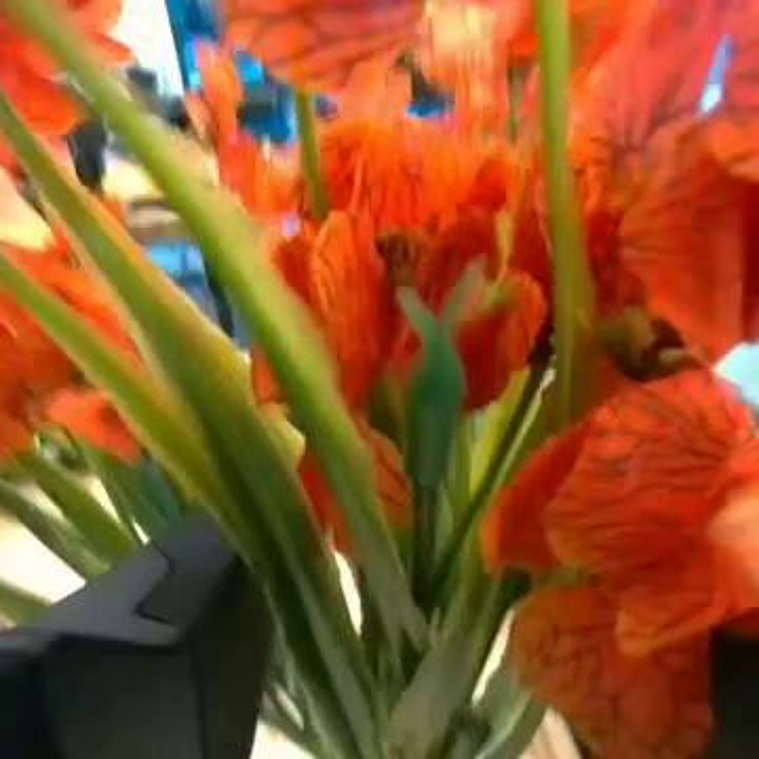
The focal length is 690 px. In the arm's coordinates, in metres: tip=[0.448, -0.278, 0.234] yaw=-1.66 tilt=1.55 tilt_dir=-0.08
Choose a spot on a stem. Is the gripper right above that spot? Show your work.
Stem: at (572, 296)
Going straight down, the gripper lands at: (415, 489)
Offset right in the picture ≈ 0.018 m
Offset up in the picture ≈ -0.015 m (as if seen from straight overhead; perspective puts the point's pixel above the landing spot)
Picture right, in the arm's axes = (cos(yaw), sin(yaw)) = (cos(-1.66), sin(-1.66)) = (-0.089, -0.996)
Picture up, in the arm's axes = (-sin(yaw), cos(yaw)) = (0.996, -0.089)
Move = offset right · picture right + offset up · picture up = 0.018 · (-0.089, -0.996) + (-0.015) · (0.996, -0.089) = (-0.017, -0.017) m
New position = tip + move = (0.448, -0.278) + (-0.017, -0.017) = (0.431, -0.295) m
Distance to move = √((-0.017)² + (-0.017)²) = 0.024 m
Lined up (within 0.02 m)? 0.024 ≥ 0.02, so no
